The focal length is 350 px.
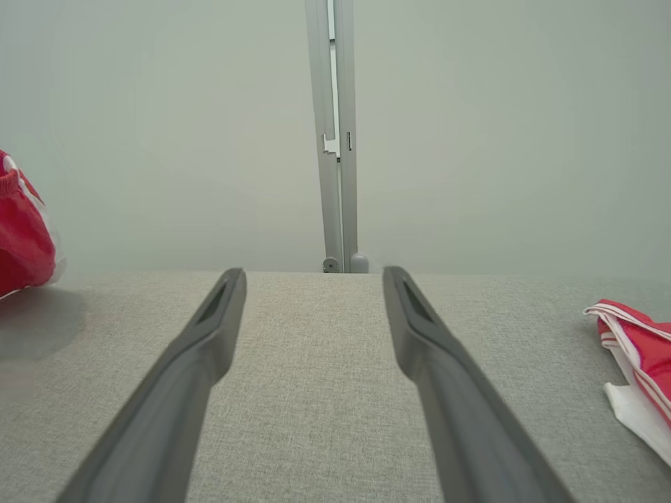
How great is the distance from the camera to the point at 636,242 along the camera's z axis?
0.64 metres

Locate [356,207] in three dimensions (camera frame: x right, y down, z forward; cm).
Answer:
(3.9, -8.4, 68.4)

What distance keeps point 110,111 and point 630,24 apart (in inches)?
34.66

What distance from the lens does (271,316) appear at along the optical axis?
35.1 cm

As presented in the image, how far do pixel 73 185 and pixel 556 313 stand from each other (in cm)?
89.7

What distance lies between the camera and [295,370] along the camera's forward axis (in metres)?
0.28

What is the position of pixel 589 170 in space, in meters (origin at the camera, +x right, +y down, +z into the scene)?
(0.418, -0.134, 0.602)

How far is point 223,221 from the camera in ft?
2.35

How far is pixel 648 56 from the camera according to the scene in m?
0.53

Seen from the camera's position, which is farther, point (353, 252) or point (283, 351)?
point (353, 252)

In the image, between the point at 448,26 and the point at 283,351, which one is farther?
the point at 448,26

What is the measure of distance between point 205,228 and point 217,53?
1.112 feet

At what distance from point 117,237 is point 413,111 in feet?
2.26

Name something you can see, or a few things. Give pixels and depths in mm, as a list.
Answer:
- grey upright post (327, 134): 632 mm

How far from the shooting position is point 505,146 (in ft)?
1.99

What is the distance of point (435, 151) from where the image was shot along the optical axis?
62.4cm

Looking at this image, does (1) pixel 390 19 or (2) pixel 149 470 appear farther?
(1) pixel 390 19

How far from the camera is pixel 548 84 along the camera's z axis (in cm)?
56.1
